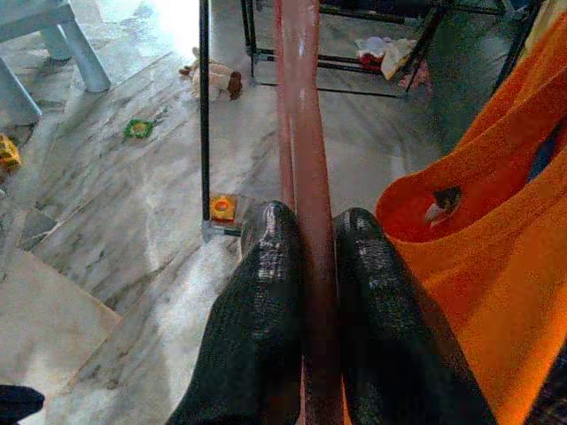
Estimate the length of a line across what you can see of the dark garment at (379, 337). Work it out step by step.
True span: about 2.1 cm
Edges: (341, 356), (438, 309)
Span in the image = sqrt((438 - 341)^2 + (356 - 309)^2) = 108 px
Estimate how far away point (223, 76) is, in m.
1.106
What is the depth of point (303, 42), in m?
0.109
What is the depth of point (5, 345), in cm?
70.5
